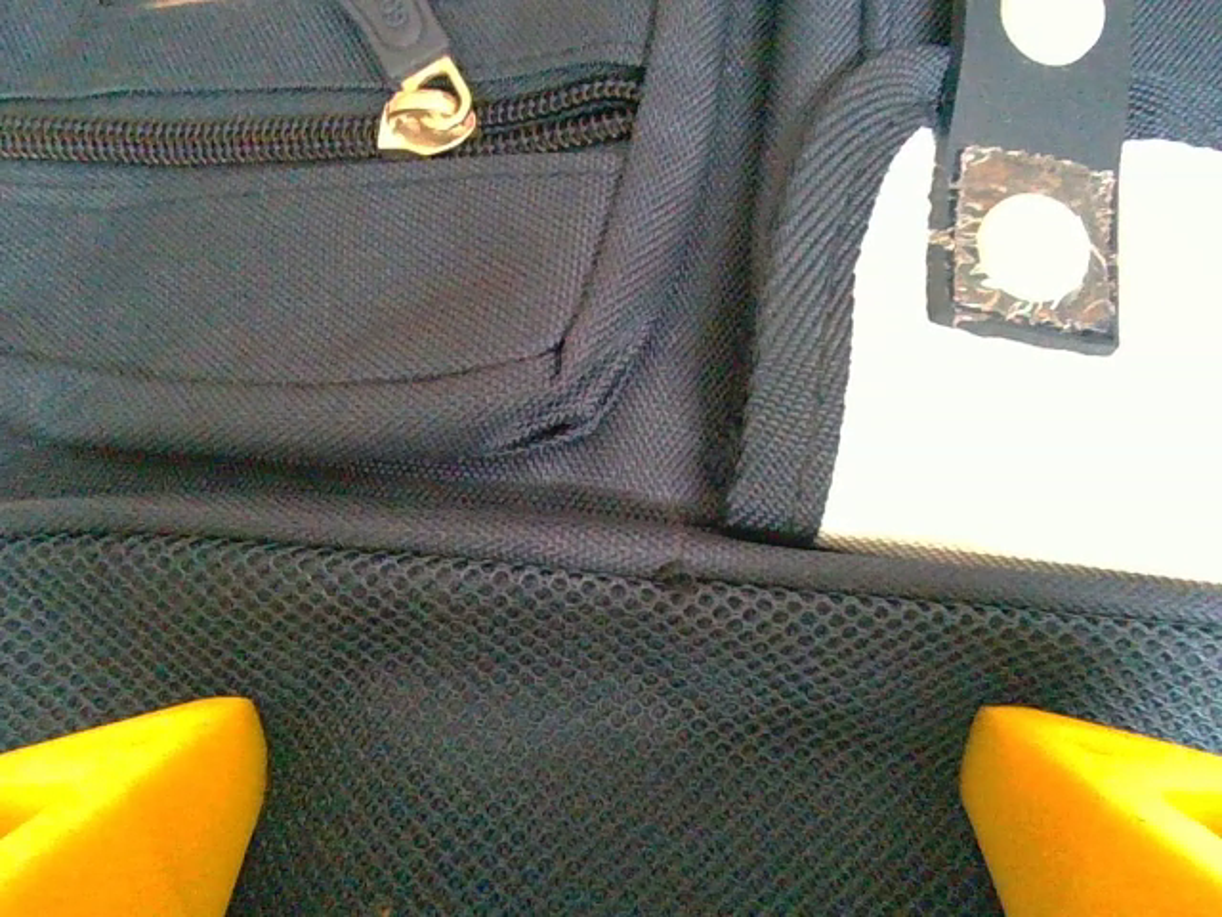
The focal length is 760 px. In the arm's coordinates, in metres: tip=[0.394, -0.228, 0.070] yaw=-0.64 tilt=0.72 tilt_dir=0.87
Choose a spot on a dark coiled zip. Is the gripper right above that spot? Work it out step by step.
Dark coiled zip: at (592, 113)
Spot straight below the gripper: (618, 738)
Offset right in the picture ~ -0.004 m
Offset up in the picture ~ 0.092 m
Picture right, in the arm's axes = (cos(yaw), sin(yaw)) = (cos(-0.64), sin(-0.64)) = (0.802, -0.597)
Picture up, in the arm's axes = (-sin(yaw), cos(yaw)) = (0.597, 0.802)
Move = offset right * picture right + offset up * picture up = -0.004 * (0.802, -0.597) + 0.092 * (0.597, 0.802) = (0.052, 0.076) m
Target = tip + move = (0.394, -0.228) + (0.052, 0.076) = (0.446, -0.152) m
Length of the move = sqrt(0.052**2 + 0.076**2) = 0.092 m
Lined up (within 0.02 m)? 0.092 >= 0.02, so no
